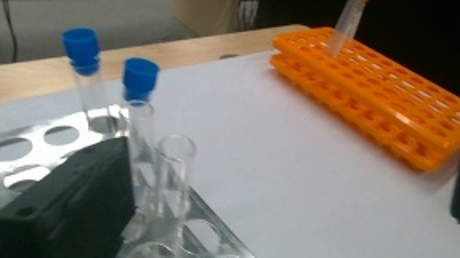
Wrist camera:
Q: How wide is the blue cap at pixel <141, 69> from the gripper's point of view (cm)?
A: 1.4cm
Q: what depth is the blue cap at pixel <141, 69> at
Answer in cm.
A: 16.1cm
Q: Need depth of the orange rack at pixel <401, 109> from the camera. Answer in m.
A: 0.358m
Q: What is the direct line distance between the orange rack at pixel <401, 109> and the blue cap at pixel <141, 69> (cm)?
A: 28.4cm
